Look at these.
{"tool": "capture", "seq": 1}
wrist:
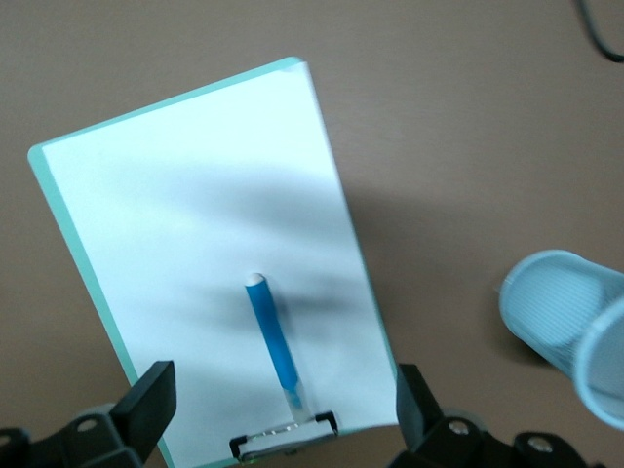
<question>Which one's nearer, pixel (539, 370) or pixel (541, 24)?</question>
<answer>Looks like pixel (541, 24).</answer>
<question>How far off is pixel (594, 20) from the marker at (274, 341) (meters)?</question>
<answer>Straight line: 0.336 m.</answer>
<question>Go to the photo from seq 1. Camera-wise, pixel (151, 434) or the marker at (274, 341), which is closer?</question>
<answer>Closer: pixel (151, 434)</answer>
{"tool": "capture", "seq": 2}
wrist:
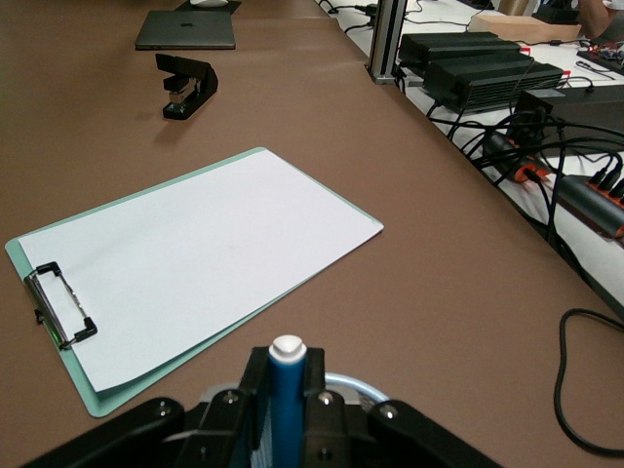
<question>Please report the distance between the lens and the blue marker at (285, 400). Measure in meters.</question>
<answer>It's about 0.148 m away.</answer>
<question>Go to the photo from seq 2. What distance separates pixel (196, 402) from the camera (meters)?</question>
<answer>That's 0.260 m.</answer>
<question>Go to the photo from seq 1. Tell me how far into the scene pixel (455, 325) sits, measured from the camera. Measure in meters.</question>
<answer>Somewhere near 0.314 m.</answer>
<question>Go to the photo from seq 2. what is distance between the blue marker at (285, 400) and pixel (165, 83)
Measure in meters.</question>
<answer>Around 0.538 m.</answer>
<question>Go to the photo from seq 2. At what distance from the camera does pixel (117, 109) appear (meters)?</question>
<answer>Depth: 0.587 m.</answer>
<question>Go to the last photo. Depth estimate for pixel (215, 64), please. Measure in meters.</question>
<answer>Approximately 0.761 m.</answer>
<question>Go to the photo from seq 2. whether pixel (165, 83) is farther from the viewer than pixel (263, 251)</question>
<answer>Yes.</answer>
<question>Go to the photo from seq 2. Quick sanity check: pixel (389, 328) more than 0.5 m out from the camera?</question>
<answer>No.</answer>
